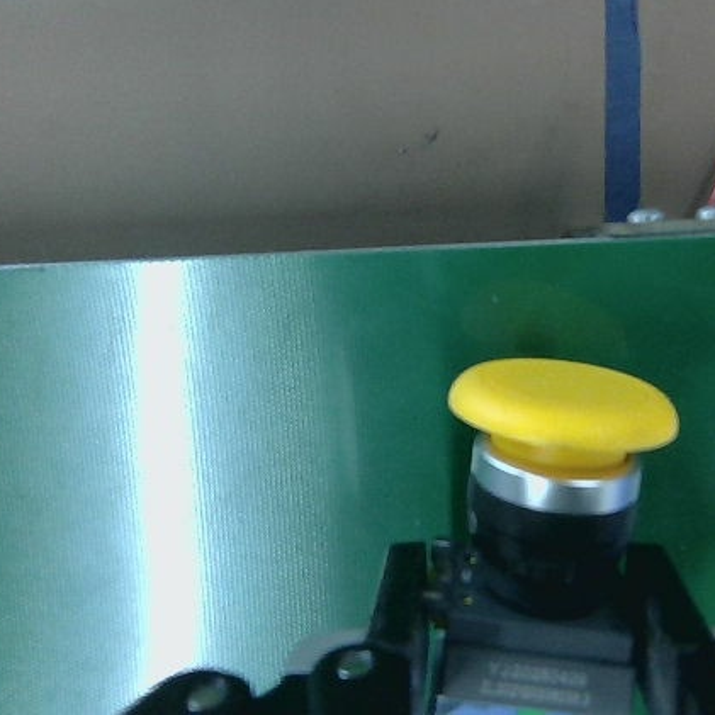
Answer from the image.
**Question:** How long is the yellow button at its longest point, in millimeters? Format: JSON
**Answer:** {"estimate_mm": 42}

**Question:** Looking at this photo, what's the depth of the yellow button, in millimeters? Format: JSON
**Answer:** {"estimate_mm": 139}

